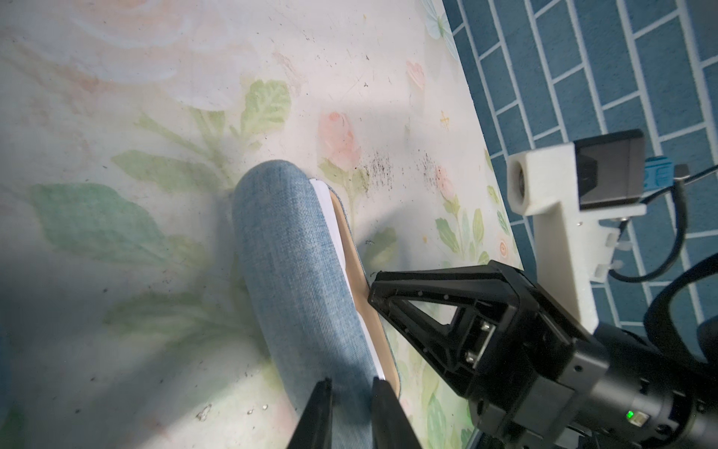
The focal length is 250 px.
**Estimate the camera's range to the spot at [129, 92].
[1] 46.6 cm
[2] 6.6 cm
[3] 12.7 cm
[4] 24.3 cm**
[3] 12.7 cm

**Estimate the camera's range to the upright lid located at [295, 272].
[1] 5.7 cm
[2] 3.6 cm
[3] 9.0 cm**
[3] 9.0 cm

**Estimate the camera's range to the spot at [322, 391].
[1] 15.5 cm
[2] 8.3 cm**
[2] 8.3 cm

**Estimate the camera's range to the spot at [400, 74].
[1] 106.3 cm
[2] 55.4 cm
[3] 28.9 cm**
[3] 28.9 cm

**Estimate the camera's range to the spot at [208, 89].
[1] 10.6 cm
[2] 7.5 cm
[3] 5.2 cm
[4] 15.1 cm**
[4] 15.1 cm

**Estimate the camera's range to the spot at [352, 101].
[1] 48.6 cm
[2] 10.9 cm
[3] 23.0 cm**
[3] 23.0 cm

**8.6 cm: is the spot at [216, 147] farther than that from the camera?
[1] Yes
[2] No**
[1] Yes

**How long would a straight line from the spot at [208, 89] to the upright lid located at [295, 272] be?
[1] 13.2 cm
[2] 7.2 cm**
[1] 13.2 cm

